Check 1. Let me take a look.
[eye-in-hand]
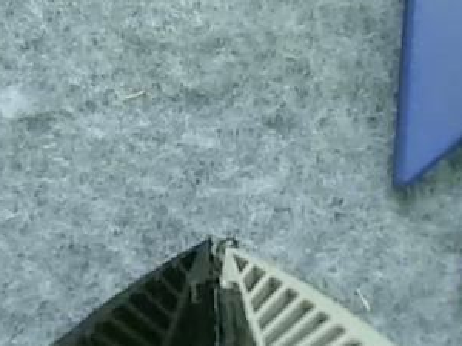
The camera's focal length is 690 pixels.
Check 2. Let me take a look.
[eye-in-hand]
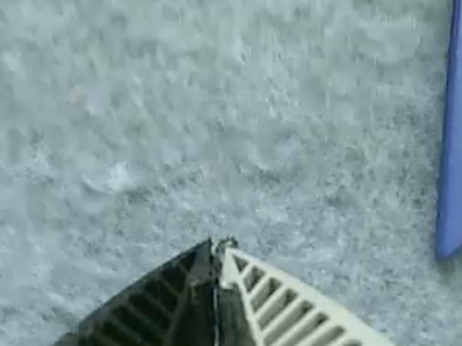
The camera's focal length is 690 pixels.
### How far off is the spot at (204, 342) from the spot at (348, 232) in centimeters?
5.2cm.

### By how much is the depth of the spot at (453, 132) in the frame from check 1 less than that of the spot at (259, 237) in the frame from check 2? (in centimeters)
4.0cm.

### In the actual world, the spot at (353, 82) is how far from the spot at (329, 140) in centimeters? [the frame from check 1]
1.2cm.

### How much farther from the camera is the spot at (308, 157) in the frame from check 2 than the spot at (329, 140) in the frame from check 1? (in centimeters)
2.9cm.

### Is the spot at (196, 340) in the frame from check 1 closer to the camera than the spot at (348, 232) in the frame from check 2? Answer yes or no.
Yes.

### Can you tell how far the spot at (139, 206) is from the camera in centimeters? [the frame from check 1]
13.6cm.

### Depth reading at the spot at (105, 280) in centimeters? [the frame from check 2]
16.6cm.

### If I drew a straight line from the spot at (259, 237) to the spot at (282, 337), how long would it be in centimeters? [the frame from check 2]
6.2cm.

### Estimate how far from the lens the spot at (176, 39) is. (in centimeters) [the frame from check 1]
13.7cm.

